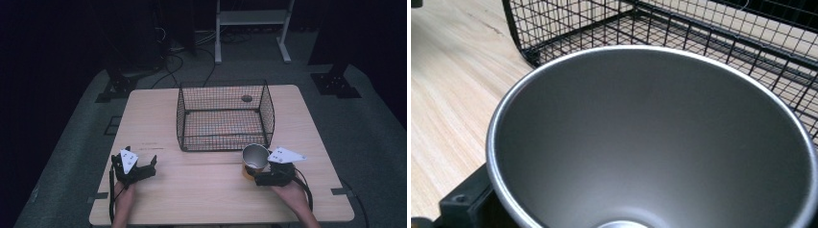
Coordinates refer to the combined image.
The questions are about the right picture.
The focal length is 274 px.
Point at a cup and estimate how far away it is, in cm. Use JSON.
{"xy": [652, 159], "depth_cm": 11.8}
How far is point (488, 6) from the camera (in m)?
0.419
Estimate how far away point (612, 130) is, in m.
0.108
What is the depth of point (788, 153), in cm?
6.9
